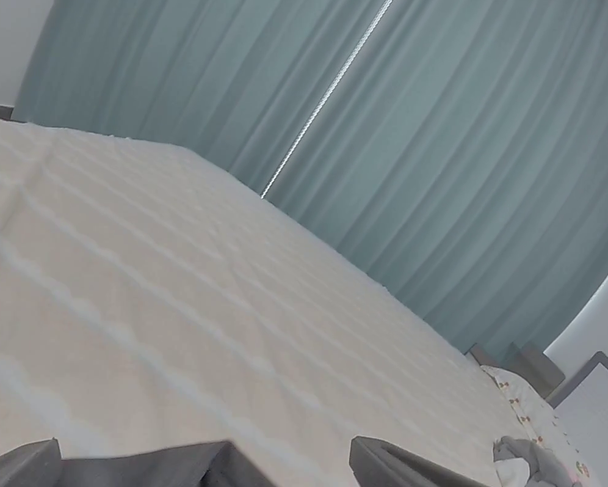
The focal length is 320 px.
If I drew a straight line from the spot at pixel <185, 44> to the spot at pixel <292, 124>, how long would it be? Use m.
about 0.634 m

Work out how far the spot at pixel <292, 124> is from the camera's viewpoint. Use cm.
about 137.9 cm

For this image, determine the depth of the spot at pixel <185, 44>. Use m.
about 1.307 m

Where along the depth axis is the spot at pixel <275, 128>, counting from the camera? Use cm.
about 138.2 cm

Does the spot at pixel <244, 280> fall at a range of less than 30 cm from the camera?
no

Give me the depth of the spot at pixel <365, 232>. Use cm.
about 146.4 cm

